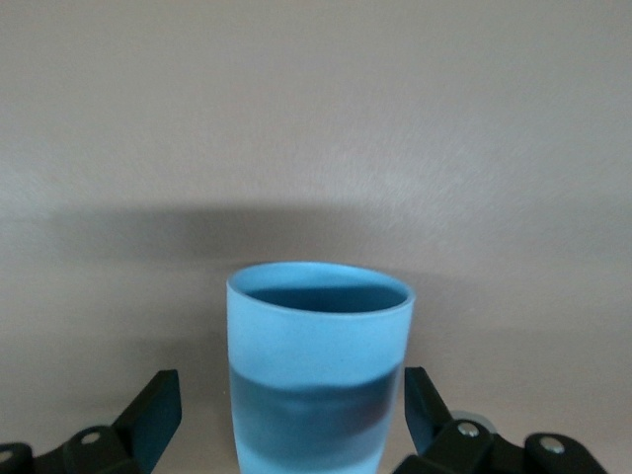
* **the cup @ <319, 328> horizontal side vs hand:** right
